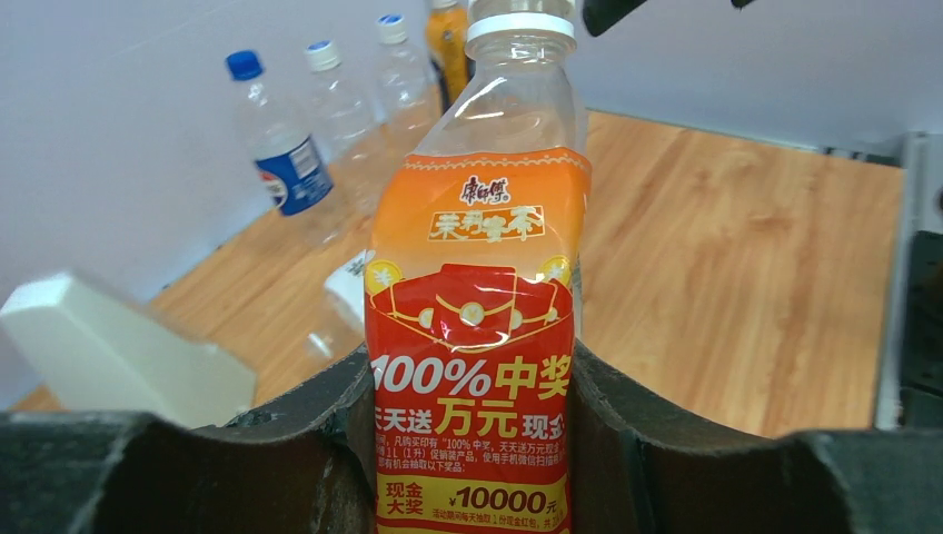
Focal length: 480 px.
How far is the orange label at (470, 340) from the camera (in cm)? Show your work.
Physical size ~ 4.1 cm
Endpoints: (367, 338), (573, 342)
Apparent size = sqrt((573 - 367)**2 + (342 - 338)**2) = 206 px
Distance from the camera = focal length * physical size / apparent size = 480 * 4.1 / 206 = 9.6 cm
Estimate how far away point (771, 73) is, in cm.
65.7
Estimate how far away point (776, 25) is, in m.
0.616
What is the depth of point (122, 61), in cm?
50.1
